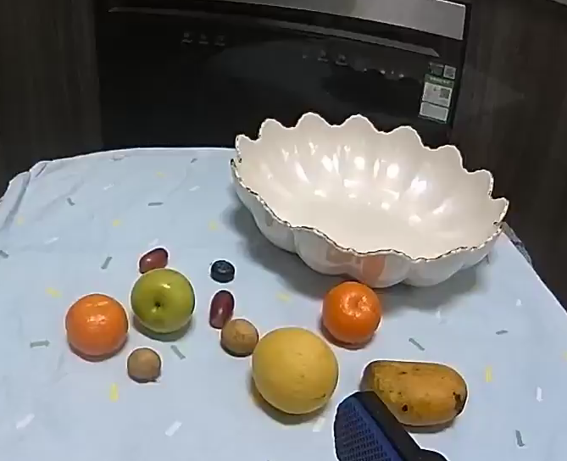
**Question:** Camera distance of point (184, 453)? Roughly is fine. Write numbers in words.
**Answer:** twenty-nine centimetres

**Question:** Camera distance of point (257, 44)? Roughly is fine. Write numbers in words.
**Answer:** seventy-five centimetres

**Question:** Camera distance of point (427, 97)? Roughly is fine. Write numbers in words.
**Answer:** seventy-two centimetres

**Question:** Camera distance of point (397, 383)? Roughly is fine. Write numbers in words.
**Answer:** thirty-three centimetres

**Question:** Camera distance of point (519, 173)? Roughly is fine. Write numbers in words.
**Answer:** seventy-three centimetres

